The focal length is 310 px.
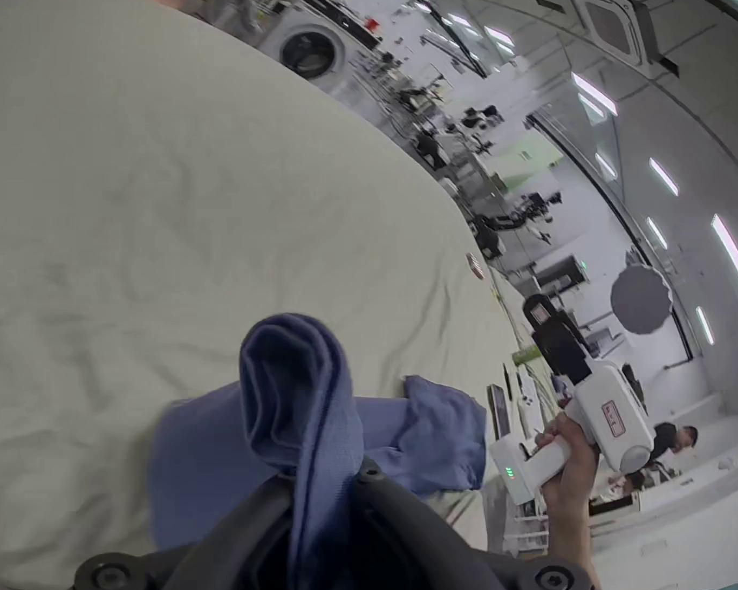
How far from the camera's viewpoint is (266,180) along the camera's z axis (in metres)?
0.40

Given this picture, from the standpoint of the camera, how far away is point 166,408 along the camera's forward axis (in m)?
0.18

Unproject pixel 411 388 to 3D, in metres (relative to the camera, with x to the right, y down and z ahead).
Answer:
(0.059, 0.126, 0.400)

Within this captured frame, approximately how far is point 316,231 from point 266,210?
83 millimetres

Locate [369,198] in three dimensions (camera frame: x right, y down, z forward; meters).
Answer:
(0.004, -0.206, 0.636)

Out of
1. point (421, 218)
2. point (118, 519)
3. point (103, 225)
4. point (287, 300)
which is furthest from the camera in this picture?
point (421, 218)

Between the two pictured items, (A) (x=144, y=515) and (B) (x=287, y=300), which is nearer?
(A) (x=144, y=515)

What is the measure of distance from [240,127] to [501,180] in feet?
17.70

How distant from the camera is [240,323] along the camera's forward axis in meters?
0.27

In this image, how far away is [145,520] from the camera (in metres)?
0.13

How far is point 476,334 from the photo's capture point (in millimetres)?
741

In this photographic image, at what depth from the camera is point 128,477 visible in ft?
0.44

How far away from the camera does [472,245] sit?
121.8cm

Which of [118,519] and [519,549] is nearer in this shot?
[118,519]

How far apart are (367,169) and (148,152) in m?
0.55

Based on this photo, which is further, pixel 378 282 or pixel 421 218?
pixel 421 218

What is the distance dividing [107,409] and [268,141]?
0.46m

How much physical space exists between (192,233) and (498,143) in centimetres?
817.9

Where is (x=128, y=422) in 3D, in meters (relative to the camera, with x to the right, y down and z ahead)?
(-0.164, 0.086, 0.153)

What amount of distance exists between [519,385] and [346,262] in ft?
2.45

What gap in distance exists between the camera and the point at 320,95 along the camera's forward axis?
0.82 m

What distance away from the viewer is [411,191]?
3.014 ft

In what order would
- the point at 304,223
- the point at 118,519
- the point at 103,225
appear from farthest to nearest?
the point at 304,223, the point at 103,225, the point at 118,519
